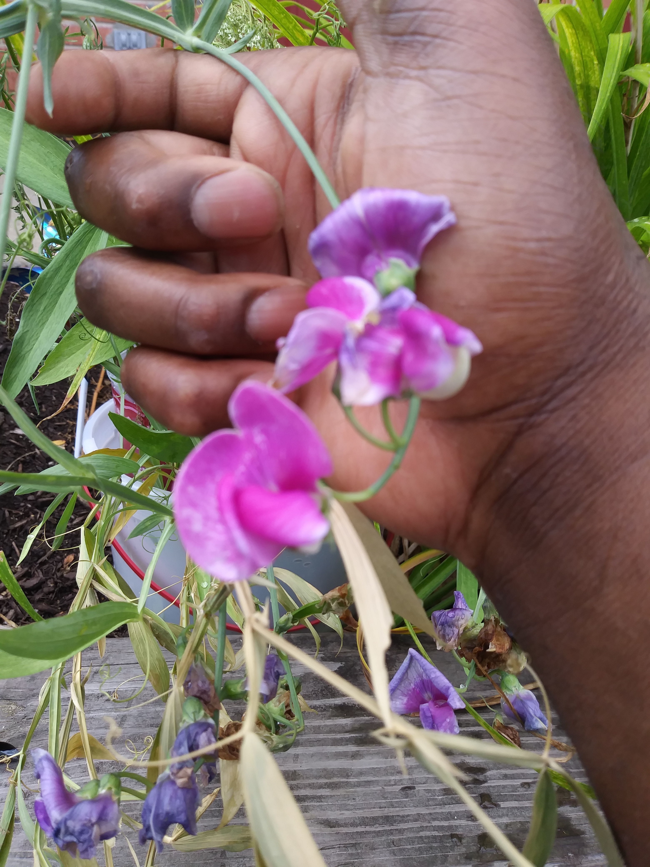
Q1. Tell me how far into the scene the dried tan leaf at pixel (366, 603) sits, measured from the camera. Answer in a sentence.
A1. Its depth is about 19 centimeters.

Q2. Whats the length of the pale purple flower at pixel (374, 344)
Answer in a sentence.
A2. It's about 5 centimeters long.

Q3. Verify: width of the dried tan leaf at pixel (366, 603) > 2.5 centimeters? Reply YES or NO.
A3. NO

Q4. How far do you reckon the pale purple flower at pixel (374, 344) is from the magenta flower petal at pixel (253, 468)? Tell me briefly.
A4. About 4 centimeters, straight-line.

